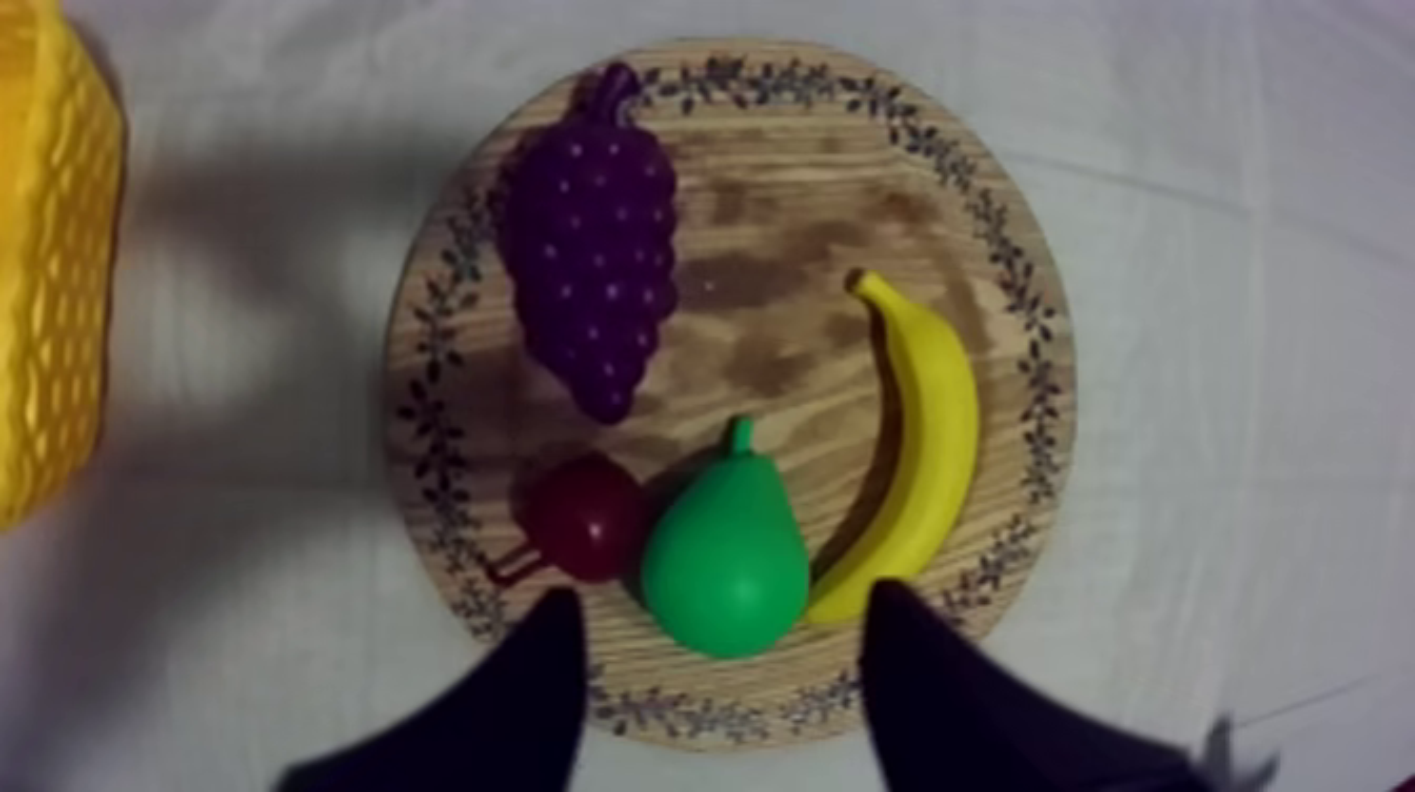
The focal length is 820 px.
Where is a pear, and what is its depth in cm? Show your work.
Location: (727, 561)
Edges: (676, 638), (786, 492)
Apparent size = √((786 − 676)² + (638 − 492)²) = 183 px
Real size ≈ 7.5 cm
Depth = focal length × real size ÷ apparent size = 820 × 7.5 ÷ 183 = 33.6 cm
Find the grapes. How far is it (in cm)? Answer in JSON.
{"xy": [590, 253], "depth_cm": 29.6}
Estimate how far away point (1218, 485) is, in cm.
42.4
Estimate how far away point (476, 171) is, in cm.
32.1
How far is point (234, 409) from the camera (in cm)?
31.8
